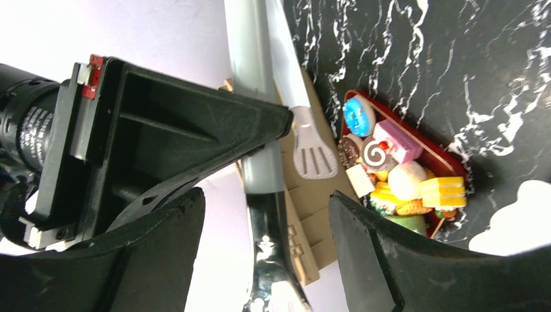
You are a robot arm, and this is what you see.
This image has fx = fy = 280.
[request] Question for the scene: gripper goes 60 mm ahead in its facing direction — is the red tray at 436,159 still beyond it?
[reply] yep
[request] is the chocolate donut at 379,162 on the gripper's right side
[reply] yep
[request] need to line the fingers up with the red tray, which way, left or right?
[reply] right
